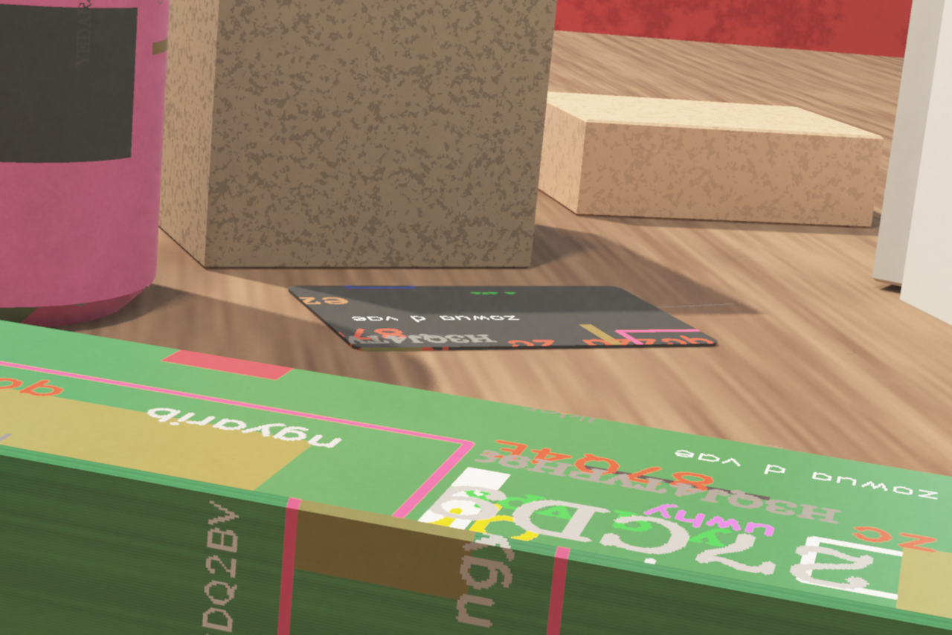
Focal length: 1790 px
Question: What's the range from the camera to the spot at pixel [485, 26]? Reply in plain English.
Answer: 44.0 cm.

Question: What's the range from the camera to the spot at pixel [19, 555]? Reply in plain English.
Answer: 18.8 cm.

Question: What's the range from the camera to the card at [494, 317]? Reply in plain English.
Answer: 40.4 cm.

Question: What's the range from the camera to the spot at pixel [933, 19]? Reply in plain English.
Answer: 45.8 cm.

